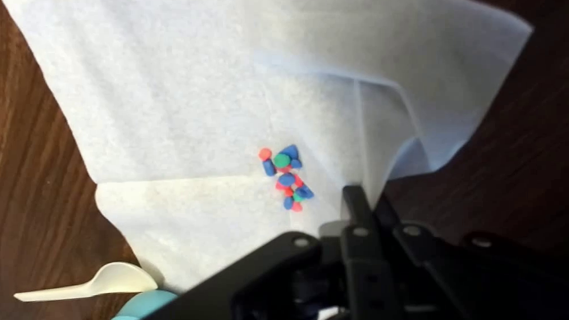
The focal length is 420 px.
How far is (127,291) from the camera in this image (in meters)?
0.313

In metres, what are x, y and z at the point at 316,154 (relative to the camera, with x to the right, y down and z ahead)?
(0.015, -0.003, 0.205)

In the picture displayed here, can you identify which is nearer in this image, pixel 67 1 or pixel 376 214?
pixel 376 214

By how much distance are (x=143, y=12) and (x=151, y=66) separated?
2.6 centimetres

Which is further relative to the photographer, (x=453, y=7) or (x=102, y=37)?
(x=102, y=37)

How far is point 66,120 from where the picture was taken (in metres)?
0.238

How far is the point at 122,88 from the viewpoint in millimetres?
219

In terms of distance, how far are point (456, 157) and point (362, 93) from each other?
0.208 feet

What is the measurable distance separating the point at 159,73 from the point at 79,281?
19.7 cm

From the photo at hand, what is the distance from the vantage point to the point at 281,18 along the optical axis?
17.8 centimetres

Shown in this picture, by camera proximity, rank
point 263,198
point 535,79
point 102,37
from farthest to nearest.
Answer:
point 263,198, point 102,37, point 535,79

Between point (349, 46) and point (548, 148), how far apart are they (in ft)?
0.352

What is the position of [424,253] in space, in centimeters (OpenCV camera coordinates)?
(3.9, 2.6, 11.5)

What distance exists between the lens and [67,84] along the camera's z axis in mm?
224

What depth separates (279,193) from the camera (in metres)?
0.230

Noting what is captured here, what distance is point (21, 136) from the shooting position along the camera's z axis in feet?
0.821

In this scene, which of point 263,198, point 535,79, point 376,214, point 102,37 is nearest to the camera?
point 376,214

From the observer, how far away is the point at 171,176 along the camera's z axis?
24.1 centimetres

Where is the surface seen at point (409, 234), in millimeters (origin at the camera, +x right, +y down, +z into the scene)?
(38, 22, 125)

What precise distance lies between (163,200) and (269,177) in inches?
2.73

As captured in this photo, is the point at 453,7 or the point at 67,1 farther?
the point at 67,1

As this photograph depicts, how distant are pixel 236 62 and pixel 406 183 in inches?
4.22

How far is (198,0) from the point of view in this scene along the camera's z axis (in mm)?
187
